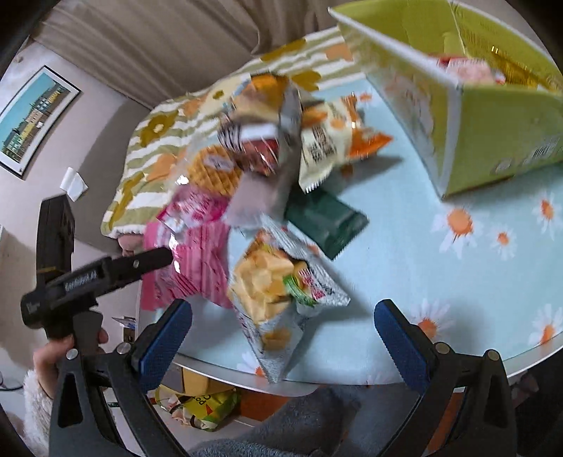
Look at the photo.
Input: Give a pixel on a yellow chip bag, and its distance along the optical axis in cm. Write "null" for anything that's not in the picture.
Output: (271, 285), 14.5 cm
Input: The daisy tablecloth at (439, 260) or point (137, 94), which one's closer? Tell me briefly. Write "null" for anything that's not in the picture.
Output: The daisy tablecloth at (439, 260), it seems.
